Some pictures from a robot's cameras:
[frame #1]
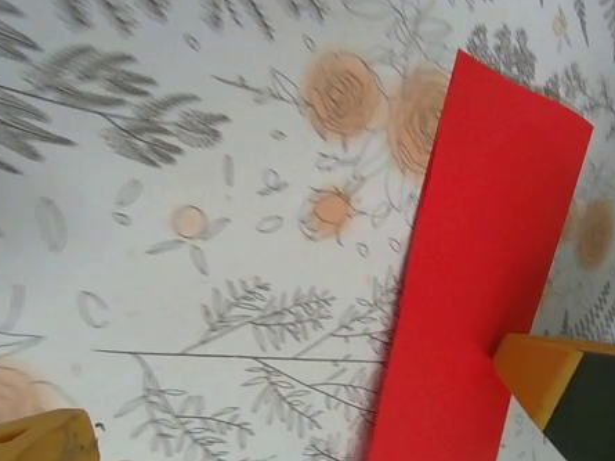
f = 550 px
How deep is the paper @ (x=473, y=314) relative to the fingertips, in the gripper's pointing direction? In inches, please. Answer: About 5.2 in
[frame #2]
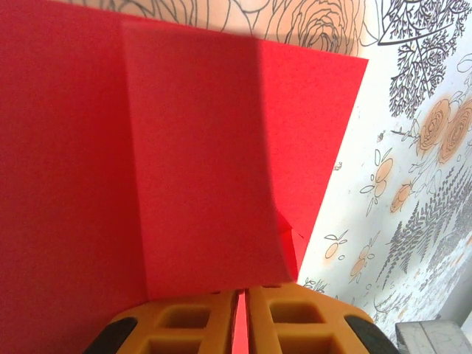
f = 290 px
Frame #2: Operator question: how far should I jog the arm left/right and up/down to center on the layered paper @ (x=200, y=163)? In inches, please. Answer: 0.3 in left, 1.9 in up
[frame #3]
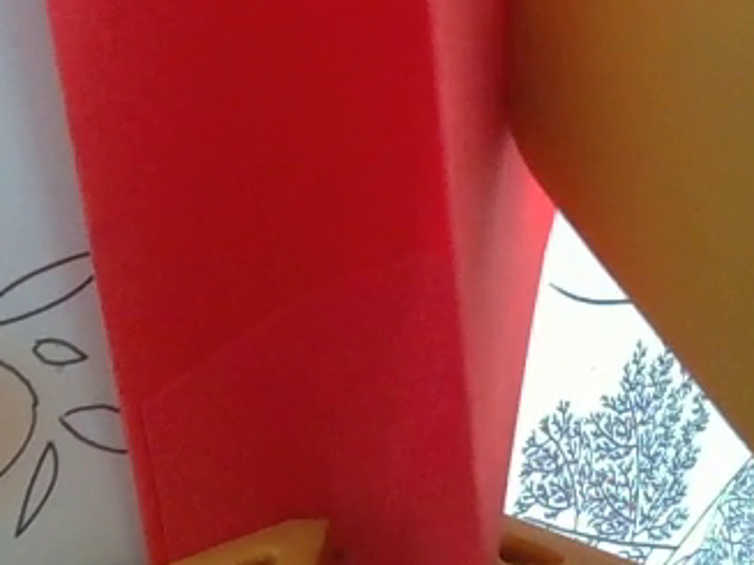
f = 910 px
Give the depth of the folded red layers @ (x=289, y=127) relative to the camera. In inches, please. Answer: About 2.8 in
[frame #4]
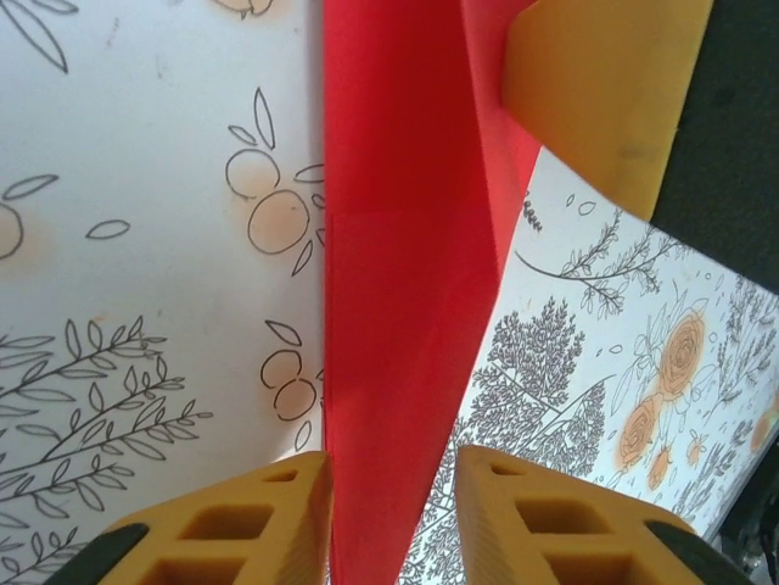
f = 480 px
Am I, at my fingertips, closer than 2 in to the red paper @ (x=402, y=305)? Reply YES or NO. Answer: YES
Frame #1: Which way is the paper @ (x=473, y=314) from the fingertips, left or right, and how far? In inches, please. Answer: 2.0 in right
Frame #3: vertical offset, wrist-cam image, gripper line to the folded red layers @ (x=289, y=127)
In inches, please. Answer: 1.9 in up
